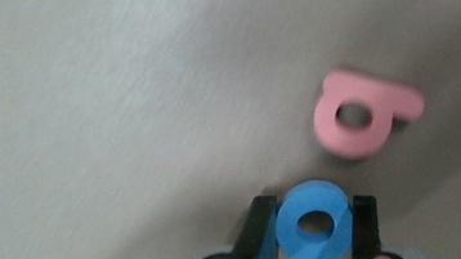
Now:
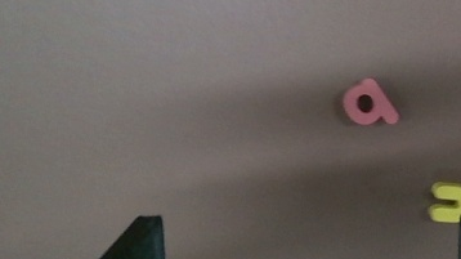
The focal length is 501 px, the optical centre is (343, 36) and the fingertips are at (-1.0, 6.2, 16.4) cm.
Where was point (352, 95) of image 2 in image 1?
[323, 118]
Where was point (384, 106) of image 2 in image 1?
[387, 98]
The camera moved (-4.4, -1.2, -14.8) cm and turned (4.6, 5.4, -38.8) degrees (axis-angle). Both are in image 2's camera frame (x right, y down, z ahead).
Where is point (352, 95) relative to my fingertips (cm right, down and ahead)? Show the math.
Match in image 1: (323, 118)
Lens distortion: small
Without the rotation = (323, 118) rotated by (-4.6, -5.4, 38.8) degrees = (216, 111)
Parallax in x = 216 − 352 = -136 px
Pixels from centre = 216 − 343 = -127 px
Depth = (focal length × move right − pixels from centre × move ahead) ÷ parallax = (501 × (-4.4) − (-127) × (-14.8)) ÷ (-136) = (-2204.4 − 1879.6) ÷ (-136) = -4084 ÷ (-136) = 30.0 cm
Right of the camera = (x − centre x) × depth ÷ focal length = (352 − 343) × 30.0 ÷ 501 = 0.5 cm
Down from the camera = (y − centre y) × depth ÷ focal length = (95 − 36) × 30.0 ÷ 501 = 3.5 cm
From the fingertips = (right, down, depth) − fingertips = (0.5, 3.5, 30.0) − (-1.0, 6.2, 16.4) = (1.5, -2.7, 13.6) cm
Between the fingers? no
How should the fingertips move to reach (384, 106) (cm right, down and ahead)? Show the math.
Match in image 1: (387, 98)
Lens distortion: small
Without the rotation = (387, 98) rotated by (-4.6, -5.4, 38.8) degrees = (281, 135)
Parallax in x = 281 − 384 = -103 px
Pixels from centre = 281 − 343 = -62 px
Depth = (focal length × move right − pixels from centre × move ahead) ÷ parallax = (501 × (-4.4) − (-62) × (-14.8)) ÷ (-103) = (-2204.4 − 917.6) ÷ (-103) = -3122 ÷ (-103) = 30.3 cm
Right of the camera = (x − centre x) × depth ÷ focal length = (384 − 343) × 30.3 ÷ 501 = 2.5 cm
Down from the camera = (y − centre y) × depth ÷ focal length = (106 − 36) × 30.3 ÷ 501 = 4.2 cm
From the fingertips = (right, down, depth) − fingertips = (2.5, 4.2, 30.3) − (-1.0, 6.2, 16.4) = (3.5, -2.0, 13.9) cm
Between the fingers? no
